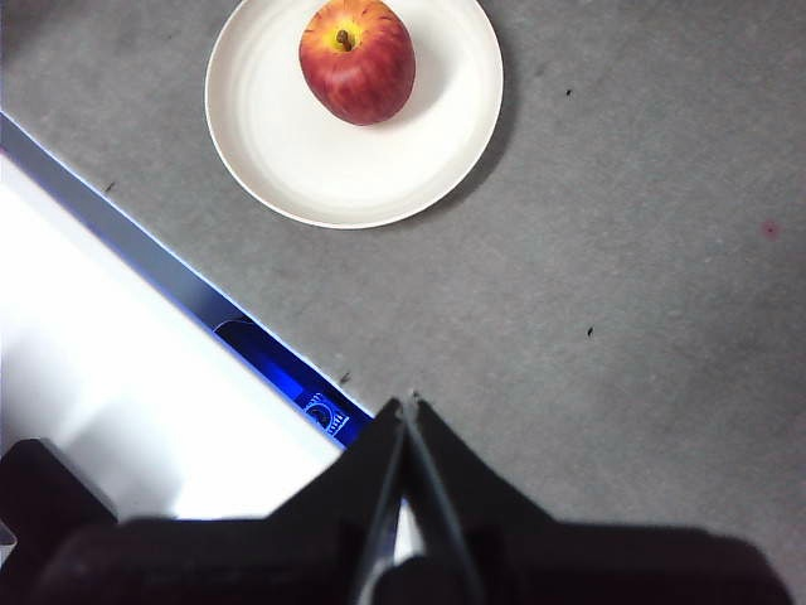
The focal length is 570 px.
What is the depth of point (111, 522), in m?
0.365
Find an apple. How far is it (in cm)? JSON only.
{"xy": [359, 59], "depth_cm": 33.6}
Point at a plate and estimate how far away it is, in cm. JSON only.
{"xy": [291, 151], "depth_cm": 39.8}
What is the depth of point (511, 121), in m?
0.394
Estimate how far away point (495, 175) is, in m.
0.389
